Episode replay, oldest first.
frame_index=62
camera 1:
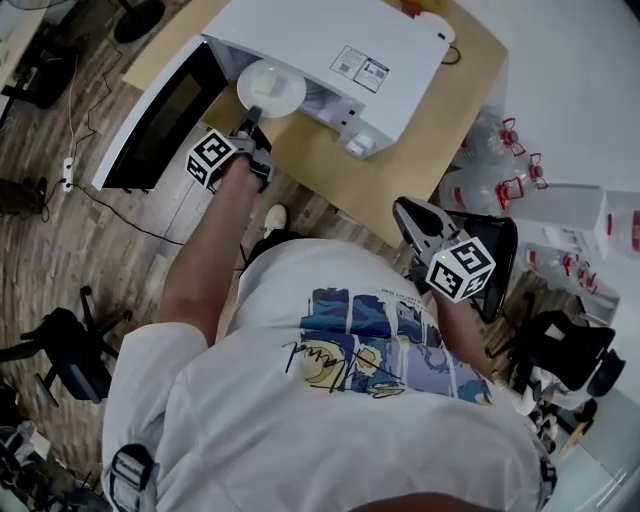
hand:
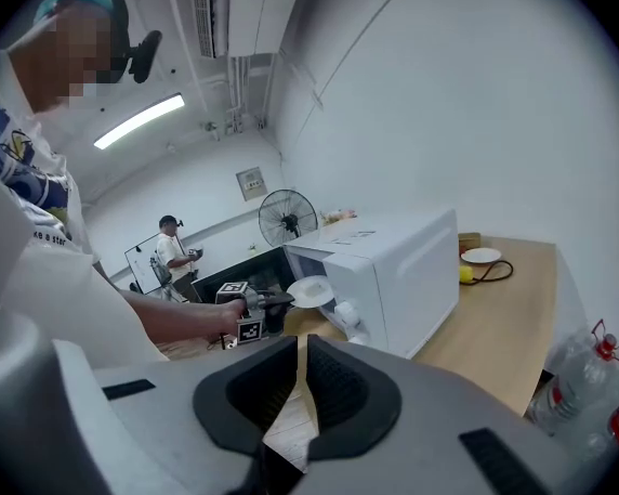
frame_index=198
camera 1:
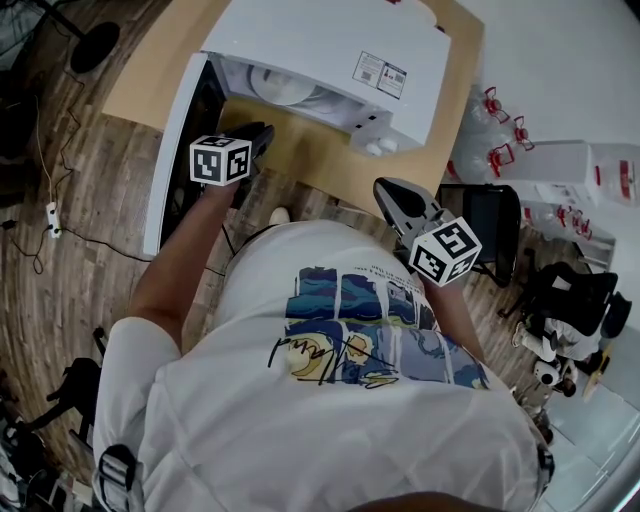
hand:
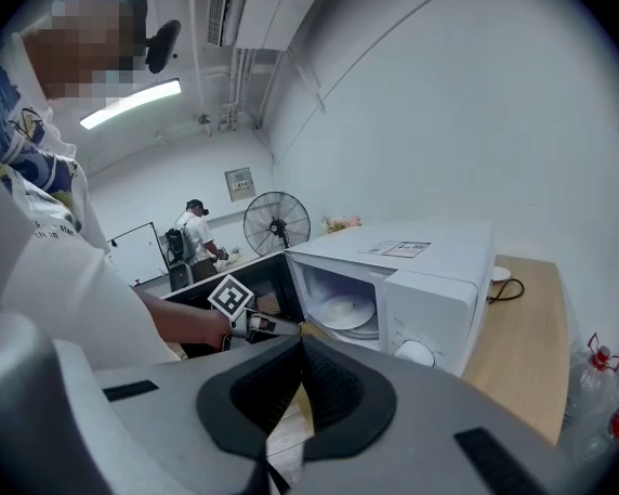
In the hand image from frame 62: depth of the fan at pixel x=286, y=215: 1.90 metres
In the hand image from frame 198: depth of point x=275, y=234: 1.81 metres
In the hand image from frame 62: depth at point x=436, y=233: 0.24 metres
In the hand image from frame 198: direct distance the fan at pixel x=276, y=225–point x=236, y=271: 1.43 metres
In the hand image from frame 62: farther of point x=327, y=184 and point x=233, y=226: Point x=233, y=226
